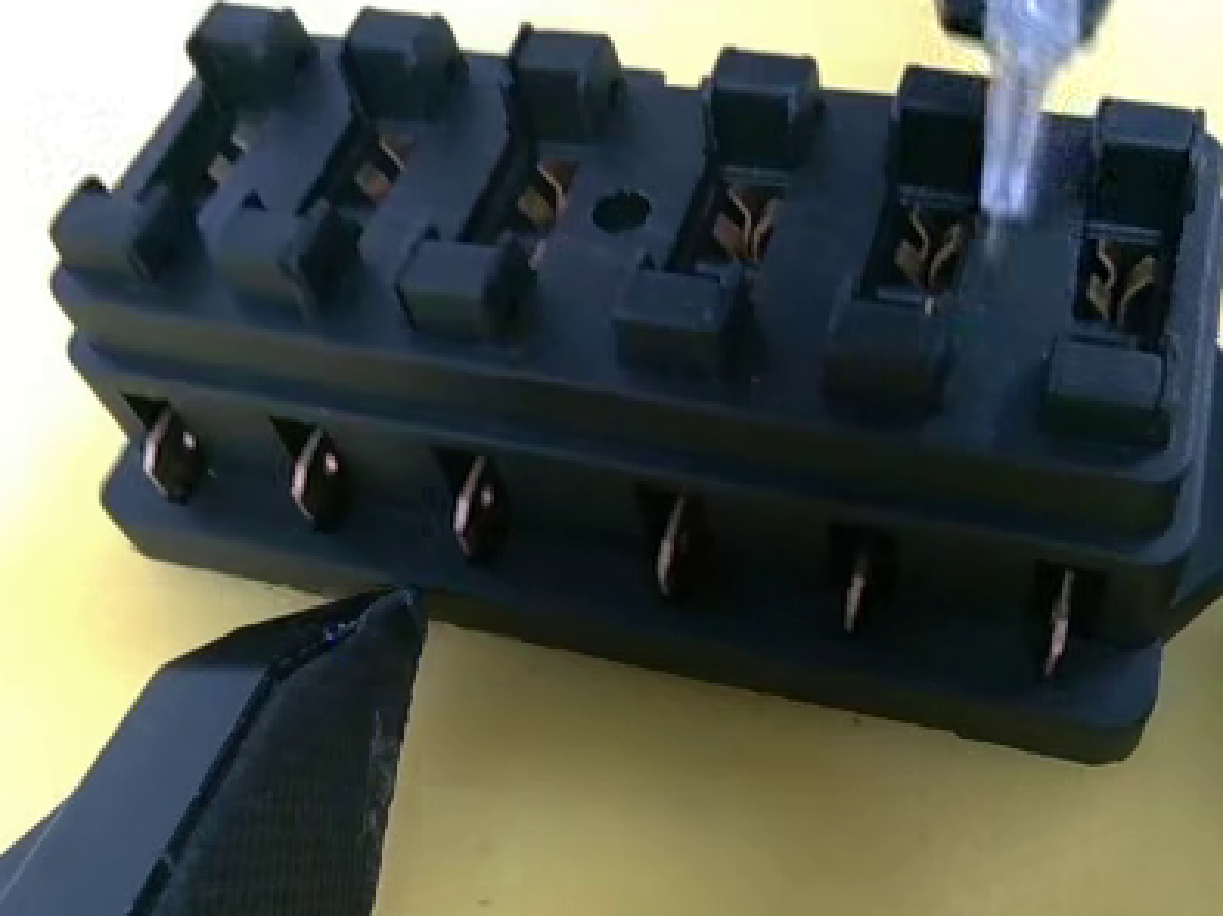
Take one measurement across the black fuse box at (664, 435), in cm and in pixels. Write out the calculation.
Real size ≈ 4.8 cm
Opposite edges: (620, 657), (741, 51)
Size in pixels = sqrt((741 - 620)^2 + (657 - 51)^2) = 618 px
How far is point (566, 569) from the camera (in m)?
0.098
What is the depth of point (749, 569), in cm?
9.4
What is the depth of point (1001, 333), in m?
0.083
